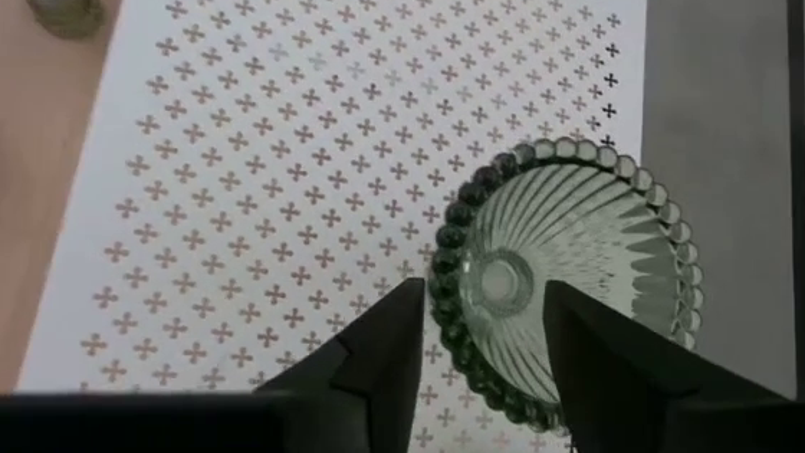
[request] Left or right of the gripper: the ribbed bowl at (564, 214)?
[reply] Right, judging by the image.
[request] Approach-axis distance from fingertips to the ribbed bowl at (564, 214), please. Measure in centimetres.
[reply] 3.5 cm ahead.
